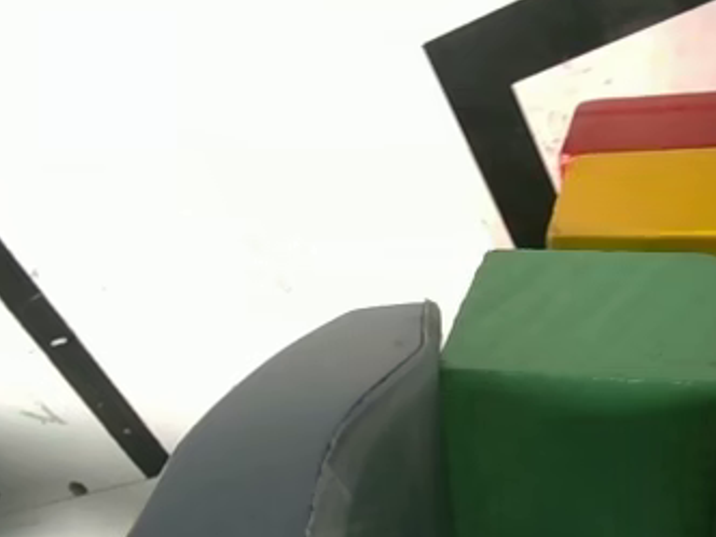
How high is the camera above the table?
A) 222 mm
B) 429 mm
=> A
